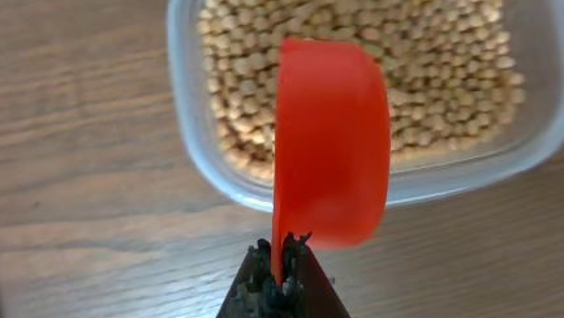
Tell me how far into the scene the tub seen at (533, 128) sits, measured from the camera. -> I'd estimate 173 millimetres.
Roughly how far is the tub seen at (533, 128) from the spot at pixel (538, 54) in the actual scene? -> About 32 millimetres, straight-line.
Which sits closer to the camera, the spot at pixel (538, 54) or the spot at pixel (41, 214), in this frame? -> The spot at pixel (538, 54) is closer.
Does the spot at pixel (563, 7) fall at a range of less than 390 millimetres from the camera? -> yes
